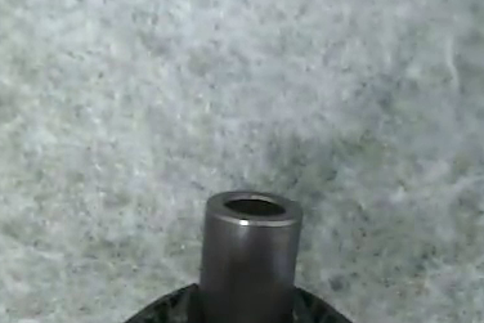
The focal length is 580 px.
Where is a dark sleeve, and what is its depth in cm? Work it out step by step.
Location: (247, 264)
Edge pixels: (198, 285), (294, 293)
Size in pixels = √((294 − 198)² + (293 − 285)²) = 96 px
Real size ≈ 2.0 cm
Distance = focal length × real size / size in pixels = 580 × 2.0 / 96 = 12.1 cm
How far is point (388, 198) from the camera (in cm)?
13.7
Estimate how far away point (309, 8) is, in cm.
12.8
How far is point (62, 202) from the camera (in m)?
0.131
